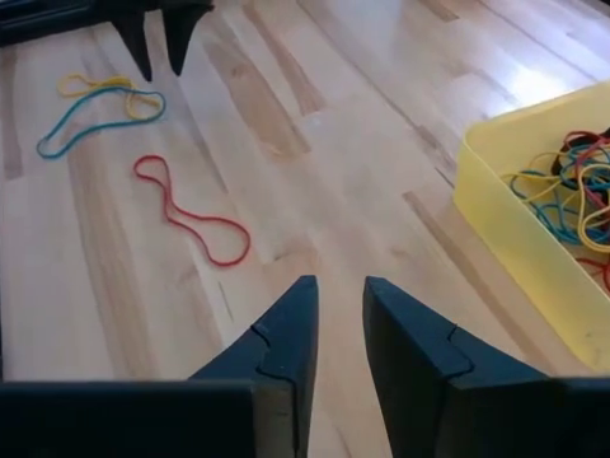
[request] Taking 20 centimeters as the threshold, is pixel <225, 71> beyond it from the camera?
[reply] yep
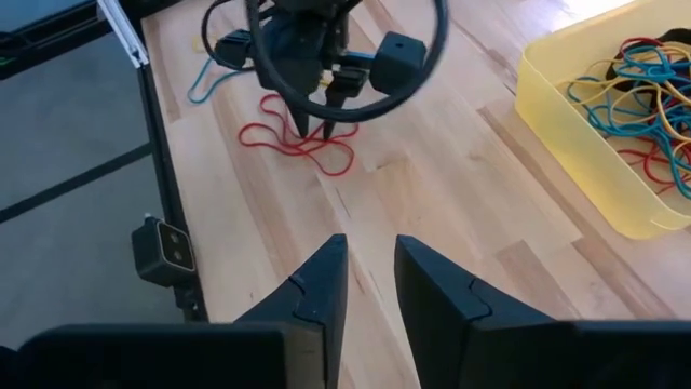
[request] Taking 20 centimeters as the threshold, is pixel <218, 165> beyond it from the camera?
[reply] yep
